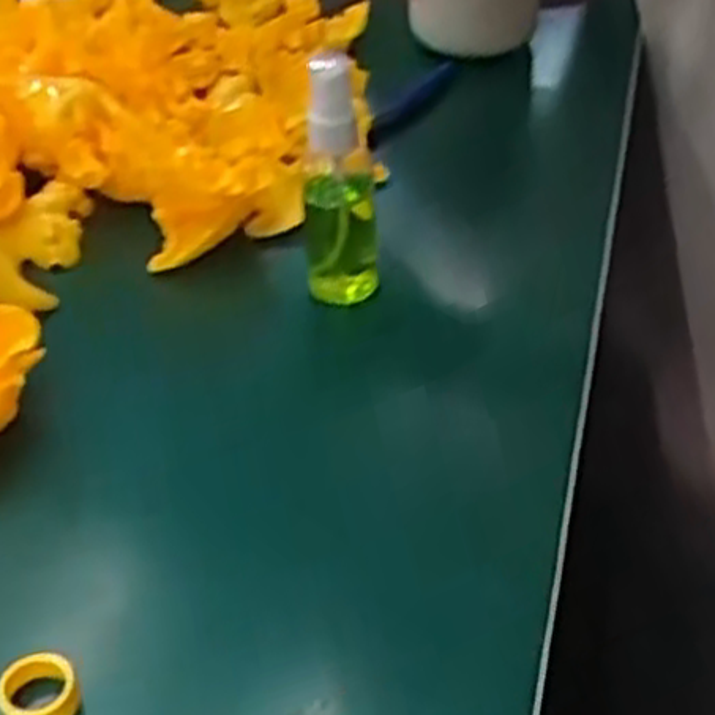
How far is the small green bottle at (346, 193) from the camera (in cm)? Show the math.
Edges: (330, 51), (344, 305)
Actual span: about 11.8 cm
Span in pixels = sqrt((344 - 330)^2 + (305 - 51)^2) = 254 px
Focal length: about 1170 px
Distance = focal length * actual span / span in pixels = 1170 * 11.8 / 254 = 54.4 cm
